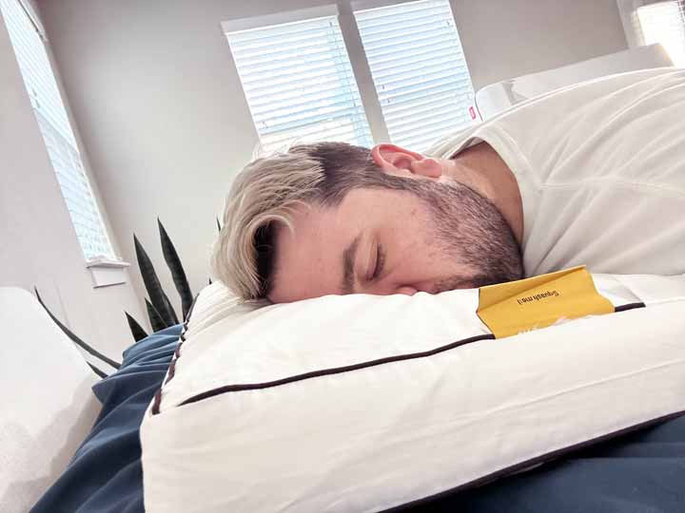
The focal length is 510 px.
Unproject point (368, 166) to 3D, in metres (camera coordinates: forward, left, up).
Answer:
(1.05, -0.05, 0.18)

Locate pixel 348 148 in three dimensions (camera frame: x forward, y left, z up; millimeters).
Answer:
(1137, -14, 240)

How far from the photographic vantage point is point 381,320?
1.68 feet

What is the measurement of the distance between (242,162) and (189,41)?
952 millimetres

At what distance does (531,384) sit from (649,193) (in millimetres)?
430

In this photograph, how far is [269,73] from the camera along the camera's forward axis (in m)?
3.88

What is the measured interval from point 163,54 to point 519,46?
2954 mm

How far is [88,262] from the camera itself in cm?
235

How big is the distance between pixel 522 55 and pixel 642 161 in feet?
13.8

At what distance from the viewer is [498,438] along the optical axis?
41cm

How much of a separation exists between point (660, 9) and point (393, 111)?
110 inches

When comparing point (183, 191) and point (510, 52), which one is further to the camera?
point (510, 52)

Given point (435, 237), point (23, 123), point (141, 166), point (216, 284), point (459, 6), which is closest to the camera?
point (435, 237)

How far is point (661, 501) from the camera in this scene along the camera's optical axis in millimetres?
339

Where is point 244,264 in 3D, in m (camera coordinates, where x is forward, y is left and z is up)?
(0.93, 0.18, -0.01)

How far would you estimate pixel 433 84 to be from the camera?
4.28m

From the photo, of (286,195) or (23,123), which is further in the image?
(23,123)

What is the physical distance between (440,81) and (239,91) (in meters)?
1.69

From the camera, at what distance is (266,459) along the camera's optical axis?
38 cm

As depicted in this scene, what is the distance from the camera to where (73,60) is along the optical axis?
348 cm

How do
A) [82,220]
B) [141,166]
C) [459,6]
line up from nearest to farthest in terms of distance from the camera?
1. [82,220]
2. [141,166]
3. [459,6]

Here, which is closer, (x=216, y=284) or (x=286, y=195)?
(x=286, y=195)

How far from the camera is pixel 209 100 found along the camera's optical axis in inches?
146
